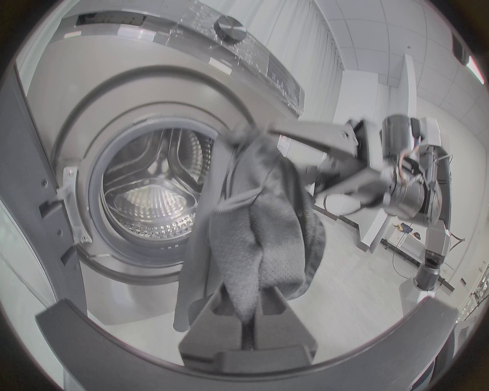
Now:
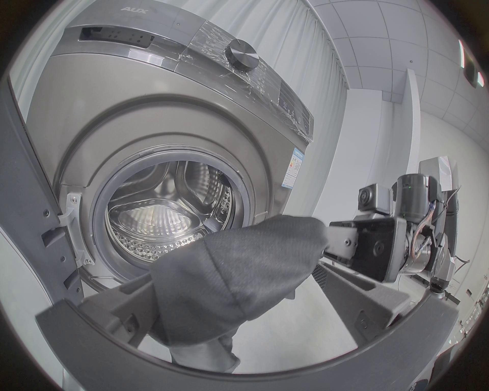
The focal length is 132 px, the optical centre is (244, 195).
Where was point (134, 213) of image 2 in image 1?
[130, 195]
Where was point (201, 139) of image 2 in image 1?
[191, 107]
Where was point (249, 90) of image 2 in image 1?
[238, 61]
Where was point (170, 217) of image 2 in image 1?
[165, 198]
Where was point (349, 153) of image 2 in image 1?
hidden
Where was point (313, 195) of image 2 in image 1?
hidden
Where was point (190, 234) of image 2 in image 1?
[186, 214]
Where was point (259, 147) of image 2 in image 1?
[249, 116]
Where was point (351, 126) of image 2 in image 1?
[346, 108]
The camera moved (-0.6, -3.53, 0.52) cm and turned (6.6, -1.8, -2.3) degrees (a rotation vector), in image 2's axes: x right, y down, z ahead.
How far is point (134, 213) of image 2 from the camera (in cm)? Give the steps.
In image 1: (130, 195)
Lens distortion: too large to triangulate
Estimated depth ≈ 39.9 cm
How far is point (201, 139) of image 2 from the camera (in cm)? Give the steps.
In image 1: (191, 107)
Lens distortion: too large to triangulate
Estimated depth ≈ 19.4 cm
